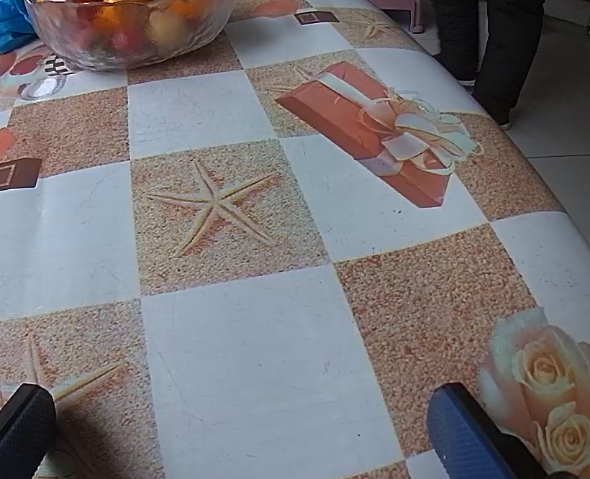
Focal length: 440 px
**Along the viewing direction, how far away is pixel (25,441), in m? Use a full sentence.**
Pixel (25,441) appears at a camera distance of 0.080 meters.

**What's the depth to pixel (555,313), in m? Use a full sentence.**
The camera is separated from pixel (555,313) by 0.135 meters.

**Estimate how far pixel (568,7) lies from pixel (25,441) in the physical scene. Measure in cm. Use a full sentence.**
In the real scene, pixel (25,441) and pixel (568,7) are separated by 301.9 centimeters, point to point.

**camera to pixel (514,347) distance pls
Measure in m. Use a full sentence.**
Pixel (514,347) sits 0.127 meters from the camera.

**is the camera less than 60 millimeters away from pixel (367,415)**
no

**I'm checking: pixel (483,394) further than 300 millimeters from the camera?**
no

